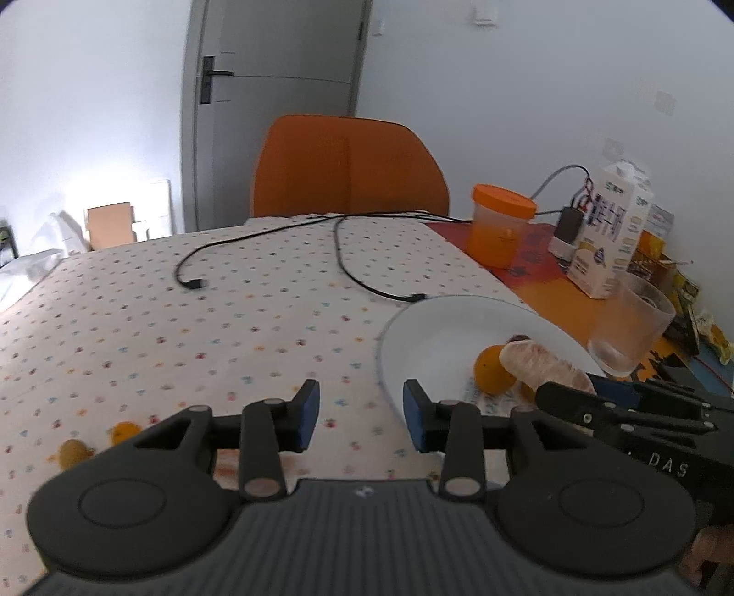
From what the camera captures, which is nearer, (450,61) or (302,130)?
(302,130)

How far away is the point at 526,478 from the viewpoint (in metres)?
0.058

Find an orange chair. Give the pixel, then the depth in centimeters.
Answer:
(348, 167), 74.0 centimeters

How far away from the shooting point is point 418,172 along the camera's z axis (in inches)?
30.17

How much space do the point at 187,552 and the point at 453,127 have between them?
1.265m

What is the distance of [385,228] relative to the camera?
0.532 metres

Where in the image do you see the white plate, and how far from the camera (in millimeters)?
[426,334], 284 millimeters

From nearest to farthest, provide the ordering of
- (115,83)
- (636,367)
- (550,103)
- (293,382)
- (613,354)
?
(293,382) → (613,354) → (636,367) → (550,103) → (115,83)

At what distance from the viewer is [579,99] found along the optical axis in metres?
0.628

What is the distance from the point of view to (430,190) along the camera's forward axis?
770 millimetres

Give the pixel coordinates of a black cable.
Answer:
(353,278)

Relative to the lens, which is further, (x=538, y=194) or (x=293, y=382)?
(x=538, y=194)

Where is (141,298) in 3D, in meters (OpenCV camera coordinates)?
(-0.235, -0.008, 0.306)

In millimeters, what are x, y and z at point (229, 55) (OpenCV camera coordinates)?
(-599, -1117, 1130)

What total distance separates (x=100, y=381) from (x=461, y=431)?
272 millimetres

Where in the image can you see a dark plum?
[518,338]

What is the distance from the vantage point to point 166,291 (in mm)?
322

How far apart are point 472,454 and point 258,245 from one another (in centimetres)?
41.5

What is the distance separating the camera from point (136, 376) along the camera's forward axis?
0.224m

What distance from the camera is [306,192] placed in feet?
2.216

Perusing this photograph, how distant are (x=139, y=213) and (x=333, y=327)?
1.518 m
